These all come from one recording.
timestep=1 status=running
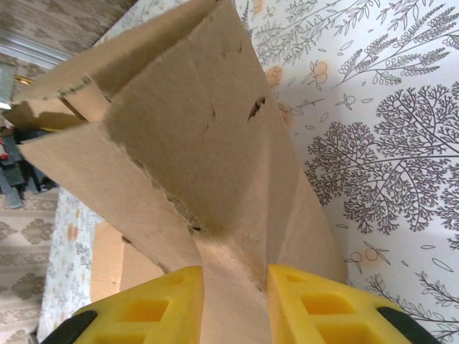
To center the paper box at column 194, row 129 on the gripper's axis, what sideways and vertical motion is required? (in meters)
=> 0.011 m to the left, 0.050 m up
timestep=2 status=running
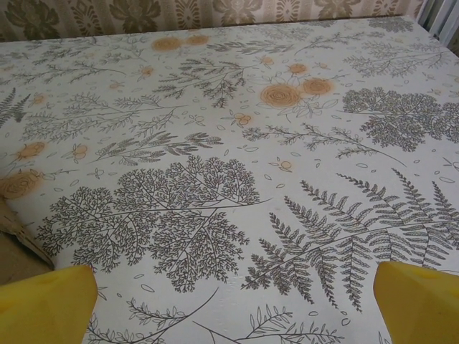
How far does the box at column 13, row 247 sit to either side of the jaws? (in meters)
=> 0.115 m to the left
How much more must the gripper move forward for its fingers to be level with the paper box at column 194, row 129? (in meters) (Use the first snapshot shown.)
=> 0.005 m
